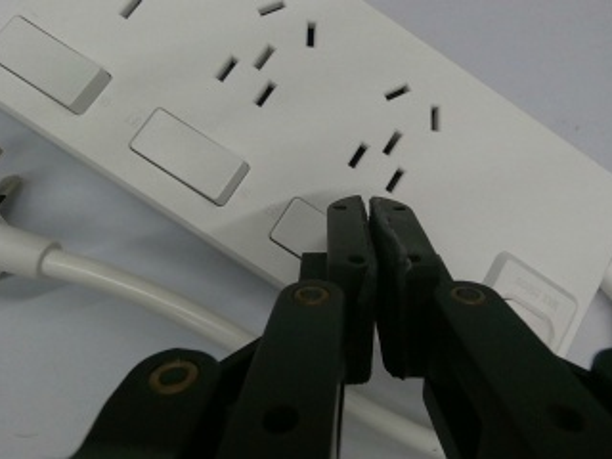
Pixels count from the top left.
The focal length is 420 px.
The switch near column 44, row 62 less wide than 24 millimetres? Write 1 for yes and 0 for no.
1
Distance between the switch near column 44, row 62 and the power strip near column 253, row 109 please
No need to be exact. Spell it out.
fifty-five millimetres
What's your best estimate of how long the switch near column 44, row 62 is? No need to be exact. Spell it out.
twenty-nine millimetres
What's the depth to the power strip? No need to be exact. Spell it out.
one hundred seventeen millimetres
